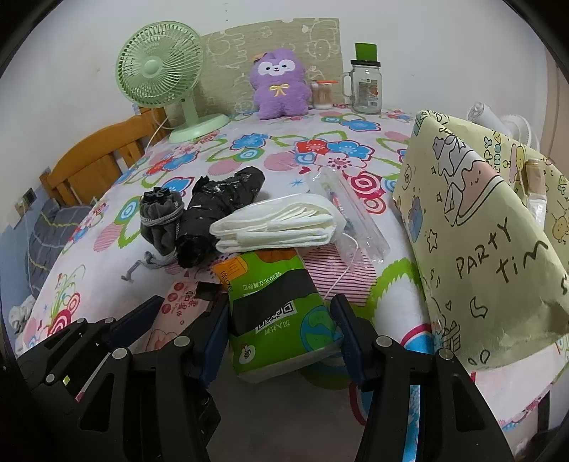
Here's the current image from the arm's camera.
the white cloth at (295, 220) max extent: 8.3 centimeters
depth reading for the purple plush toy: 40.3 centimeters
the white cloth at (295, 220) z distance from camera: 12.5 centimeters
